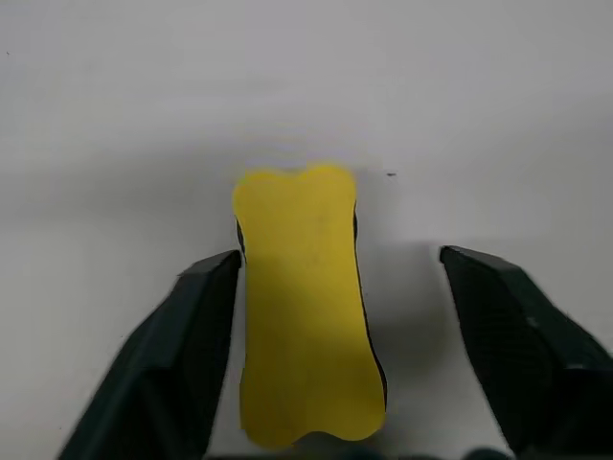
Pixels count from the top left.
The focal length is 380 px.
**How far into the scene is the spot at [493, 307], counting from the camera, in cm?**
7.7 cm from the camera.

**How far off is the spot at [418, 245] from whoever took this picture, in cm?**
Estimated at 11.3 cm.

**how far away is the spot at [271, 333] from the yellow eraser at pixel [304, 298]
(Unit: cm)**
That's roughly 1.1 cm.

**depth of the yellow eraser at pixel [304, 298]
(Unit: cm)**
Approximately 9.1 cm.

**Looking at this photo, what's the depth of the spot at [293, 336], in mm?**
The camera is 89 mm from the spot at [293, 336].

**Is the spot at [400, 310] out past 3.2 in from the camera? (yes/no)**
Yes.

